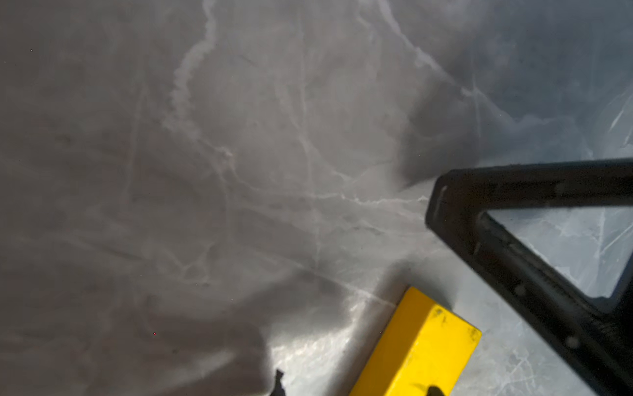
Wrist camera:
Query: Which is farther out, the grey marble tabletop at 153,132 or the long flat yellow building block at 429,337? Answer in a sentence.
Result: Of the grey marble tabletop at 153,132 and the long flat yellow building block at 429,337, the more distant from the viewpoint is the long flat yellow building block.
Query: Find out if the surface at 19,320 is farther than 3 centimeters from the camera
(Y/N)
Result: Y
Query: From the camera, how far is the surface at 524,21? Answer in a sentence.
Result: In this image, the depth of the surface at 524,21 is roughly 11.3 centimeters.
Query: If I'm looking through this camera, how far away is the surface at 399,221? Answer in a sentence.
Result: In this image, the depth of the surface at 399,221 is roughly 10.9 centimeters.
